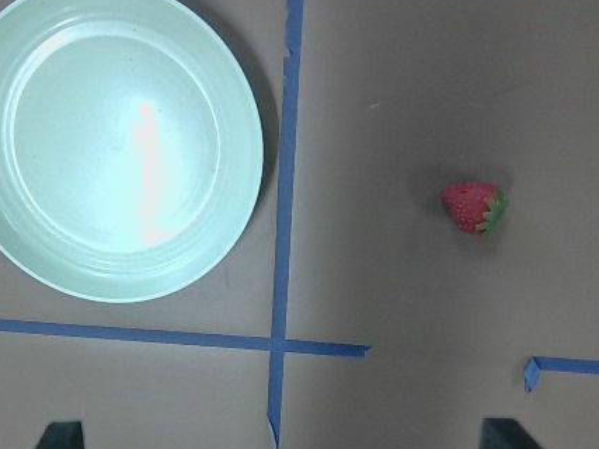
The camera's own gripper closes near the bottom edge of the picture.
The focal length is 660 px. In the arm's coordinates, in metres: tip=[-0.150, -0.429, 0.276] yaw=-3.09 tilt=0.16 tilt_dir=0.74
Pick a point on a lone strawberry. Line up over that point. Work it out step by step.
Lone strawberry: at (472, 204)
Going straight down, the gripper lands at: (311, 206)
Offset right in the picture ≈ 0.094 m
Offset up in the picture ≈ 0.008 m
Picture right, in the arm's axes = (cos(yaw), sin(yaw)) = (cos(-3.09), sin(-3.09)) = (-0.999, -0.052)
Picture up, in the arm's axes = (-sin(yaw), cos(yaw)) = (0.052, -0.999)
Move = offset right · picture right + offset up · picture up = 0.094 · (-0.999, -0.052) + 0.008 · (0.052, -0.999) = (-0.093, -0.013) m
New position = tip + move = (-0.150, -0.429) + (-0.093, -0.013) = (-0.243, -0.442) m
Length of the move = √((-0.093)² + (-0.013)²) = 0.094 m
Lined up already (within 0.02 m)? 0.094 ≥ 0.02, so no
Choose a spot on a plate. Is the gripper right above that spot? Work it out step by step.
Plate: at (108, 136)
Going straight down, the gripper lands at: (311, 206)
Offset right in the picture ≈ -0.128 m
Offset up in the picture ≈ 0.046 m
Picture right, in the arm's axes = (cos(yaw), sin(yaw)) = (cos(-3.09), sin(-3.09)) = (-0.999, -0.052)
Picture up, in the arm's axes = (-sin(yaw), cos(yaw)) = (0.052, -0.999)
Move = offset right · picture right + offset up · picture up = -0.128 · (-0.999, -0.052) + 0.046 · (0.052, -0.999) = (0.130, -0.039) m
New position = tip + move = (-0.150, -0.429) + (0.130, -0.039) = (-0.020, -0.468) m
Length of the move = √(0.130² + (-0.039)²) = 0.136 m
Lined up (within 0.02 m)? 0.136 ≥ 0.02, so no
